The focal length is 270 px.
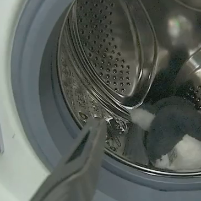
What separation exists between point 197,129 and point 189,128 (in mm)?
14

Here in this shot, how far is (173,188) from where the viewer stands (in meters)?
0.37

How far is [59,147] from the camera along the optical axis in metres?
0.31

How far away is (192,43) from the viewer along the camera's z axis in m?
0.59

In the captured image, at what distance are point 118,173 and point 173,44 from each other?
1.128ft

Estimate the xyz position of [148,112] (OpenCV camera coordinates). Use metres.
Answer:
(0.099, 0.026, 0.580)

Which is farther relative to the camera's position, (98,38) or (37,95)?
(98,38)

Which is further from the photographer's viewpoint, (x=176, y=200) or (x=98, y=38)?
(x=98, y=38)

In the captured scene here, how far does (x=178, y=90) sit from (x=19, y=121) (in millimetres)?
439

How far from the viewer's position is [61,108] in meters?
0.36

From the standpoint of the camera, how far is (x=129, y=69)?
652 mm

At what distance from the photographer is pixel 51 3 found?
231 millimetres

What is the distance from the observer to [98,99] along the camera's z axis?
2.156 feet

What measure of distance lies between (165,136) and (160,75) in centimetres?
19.6

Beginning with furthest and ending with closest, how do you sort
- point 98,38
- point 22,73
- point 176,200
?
point 98,38
point 176,200
point 22,73

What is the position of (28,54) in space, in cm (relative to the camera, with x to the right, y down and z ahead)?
(-6.3, -4.0, 25.9)

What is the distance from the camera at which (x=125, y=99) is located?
2.233ft
